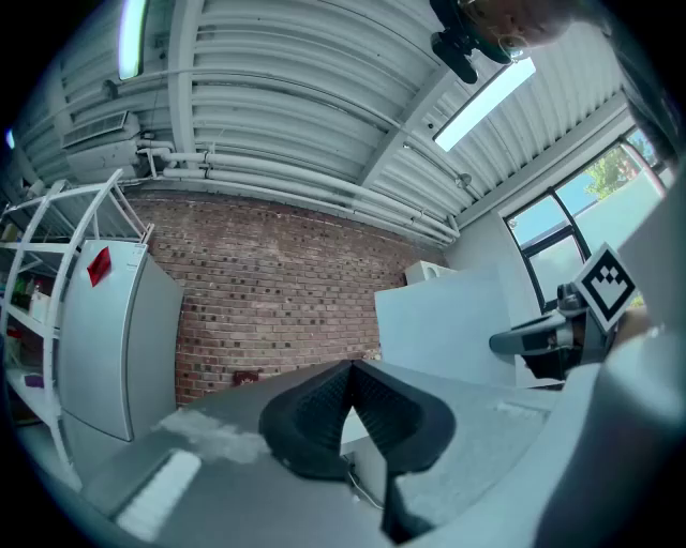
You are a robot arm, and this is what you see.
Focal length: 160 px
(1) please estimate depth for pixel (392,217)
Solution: Depth: 1839 millimeters.
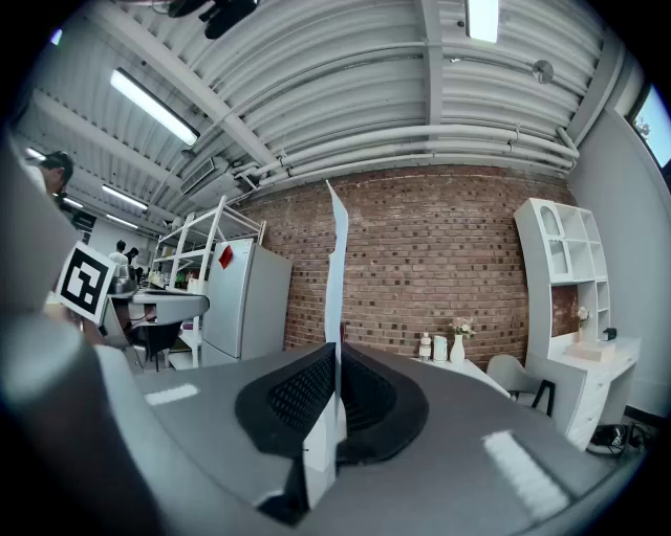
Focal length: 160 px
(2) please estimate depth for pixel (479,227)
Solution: Depth: 1051 millimeters.
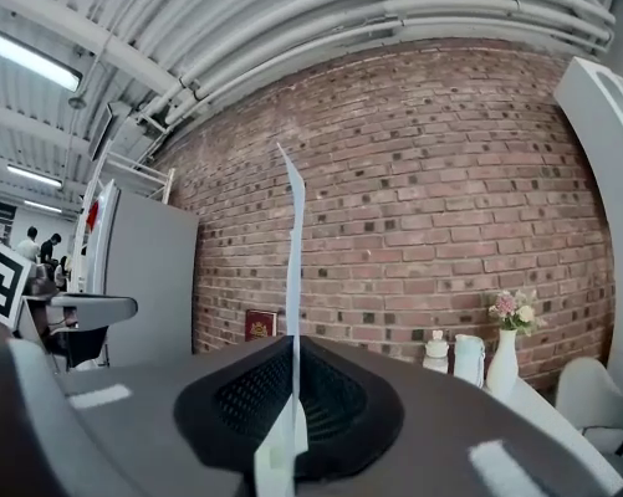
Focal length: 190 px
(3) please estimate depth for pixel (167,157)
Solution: Depth: 1621 millimeters.
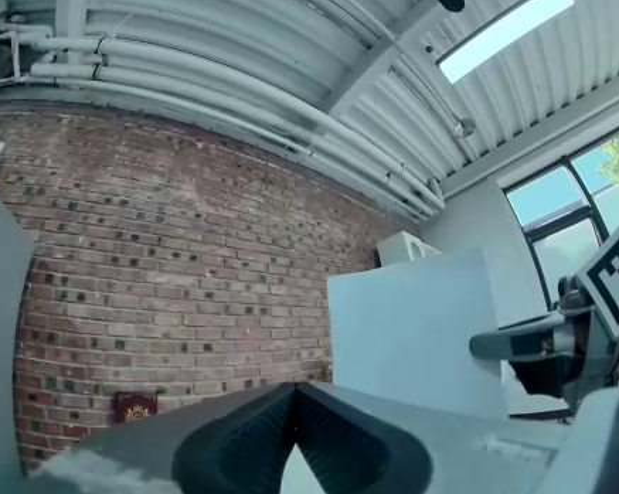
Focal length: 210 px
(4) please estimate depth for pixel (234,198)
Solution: Depth: 1194 millimeters.
